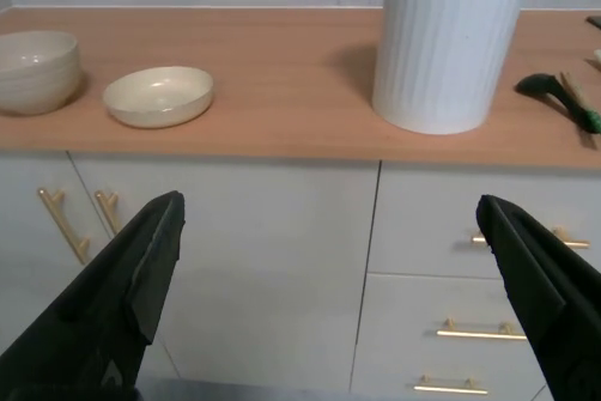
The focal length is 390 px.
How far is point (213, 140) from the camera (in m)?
0.438
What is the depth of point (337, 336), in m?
0.749
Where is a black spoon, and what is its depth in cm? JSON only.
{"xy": [539, 85], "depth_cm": 51.0}
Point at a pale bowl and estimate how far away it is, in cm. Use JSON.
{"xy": [14, 70], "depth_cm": 42.3}
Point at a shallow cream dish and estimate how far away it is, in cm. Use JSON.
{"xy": [158, 97], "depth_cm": 51.7}
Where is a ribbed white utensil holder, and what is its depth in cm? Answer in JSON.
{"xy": [443, 60], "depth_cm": 39.0}
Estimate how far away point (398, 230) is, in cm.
53.2
